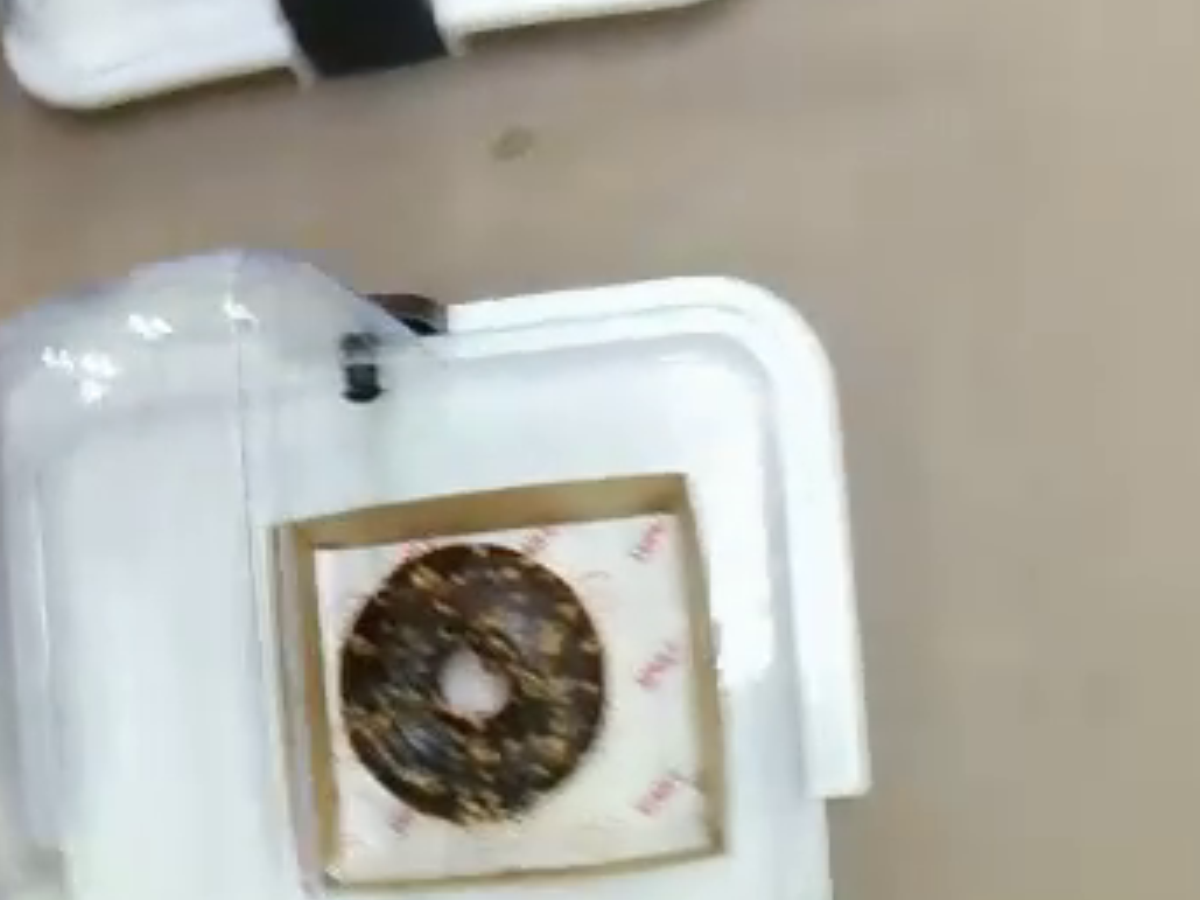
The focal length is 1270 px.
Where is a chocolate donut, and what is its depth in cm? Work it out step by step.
Position in the image: (481, 597)
Endpoints: (385, 783), (561, 582)
Span in the image = sqrt((561 - 385)**2 + (783 - 582)**2) = 267 px
Real span ~ 9.0 cm
Distance from the camera = focal length * real span / span in the image = 1270 * 9.0 / 267 = 42.8 cm
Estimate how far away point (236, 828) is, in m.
0.454
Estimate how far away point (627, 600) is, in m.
0.439
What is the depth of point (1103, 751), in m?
0.433
